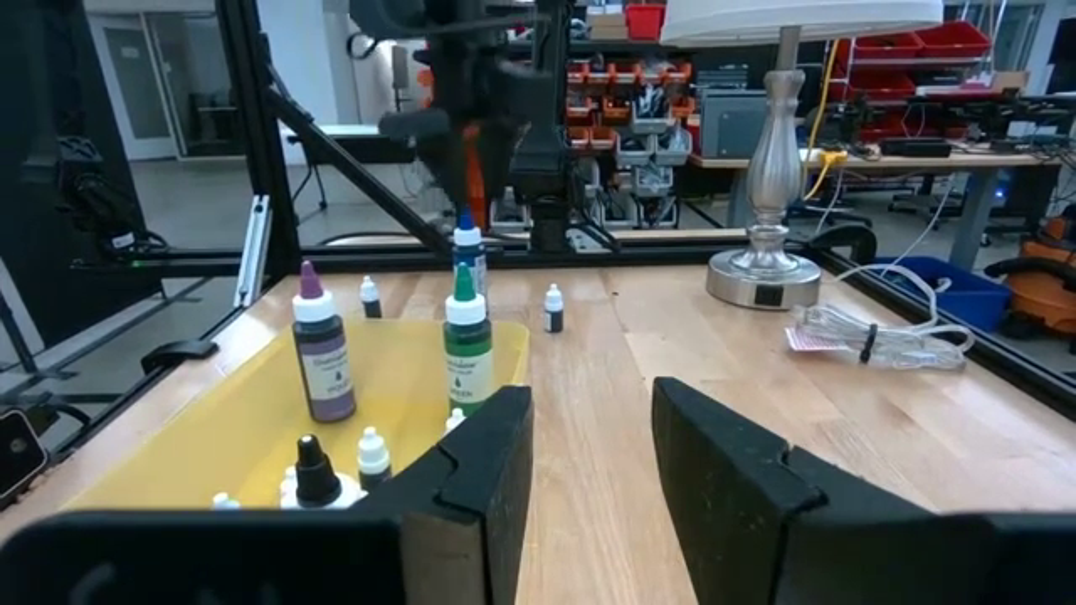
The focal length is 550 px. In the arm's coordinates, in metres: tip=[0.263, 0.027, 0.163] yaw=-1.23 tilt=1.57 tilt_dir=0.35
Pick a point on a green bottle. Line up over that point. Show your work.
Green bottle: pixel (468, 328)
Spot straight below the gripper: below the picture
Offset right in the picture ~ -0.064 m
Offset up in the picture ~ 0.239 m
Picture right, in the arm's axes = (cos(yaw), sin(yaw)) = (cos(-1.23), sin(-1.23)) = (0.334, -0.942)
Picture up, in the arm's axes = (-sin(yaw), cos(yaw)) = (0.942, 0.334)
Move = offset right * picture right + offset up * picture up = -0.064 * (0.334, -0.942) + 0.239 * (0.942, 0.334) = (0.204, 0.140) m
Goal = tip + move = (0.263, 0.027) + (0.204, 0.140) = (0.467, 0.167) m
Length of the move = sqrt(0.204**2 + 0.140**2) = 0.247 m
Already lined up (within 0.02 m)? 0.247 >= 0.02, so no
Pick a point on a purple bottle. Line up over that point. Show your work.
Purple bottle: pixel (320, 325)
Spot straight below the gripper: below the picture
Offset right in the picture ~ -0.168 m
Offset up in the picture ~ 0.250 m
Picture right, in the arm's axes = (cos(yaw), sin(yaw)) = (cos(-1.23), sin(-1.23)) = (0.334, -0.942)
Picture up, in the arm's axes = (-sin(yaw), cos(yaw)) = (0.942, 0.334)
Move = offset right * picture right + offset up * picture up = -0.168 * (0.334, -0.942) + 0.250 * (0.942, 0.334) = (0.179, 0.242) m
Goal = tip + move = (0.263, 0.027) + (0.179, 0.242) = (0.442, 0.269) m
Length of the move = sqrt(0.179**2 + 0.242**2) = 0.301 m
Already lined up (within 0.02 m)? 0.301 >= 0.02, so no
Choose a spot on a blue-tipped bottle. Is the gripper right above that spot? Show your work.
Blue-tipped bottle: pixel (468, 249)
Spot straight below the gripper: below the picture
Offset right in the picture ~ -0.071 m
Offset up in the picture ~ 0.309 m
Picture right, in the arm's axes = (cos(yaw), sin(yaw)) = (cos(-1.23), sin(-1.23)) = (0.334, -0.942)
Picture up, in the arm's axes = (-sin(yaw), cos(yaw)) = (0.942, 0.334)
Move = offset right * picture right + offset up * picture up = -0.071 * (0.334, -0.942) + 0.309 * (0.942, 0.334) = (0.267, 0.170) m
Goal = tip + move = (0.263, 0.027) + (0.267, 0.170) = (0.530, 0.197) m
Length of the move = sqrt(0.267**2 + 0.170**2) = 0.317 m
Lined up (within 0.02 m)? 0.317 >= 0.02, so no
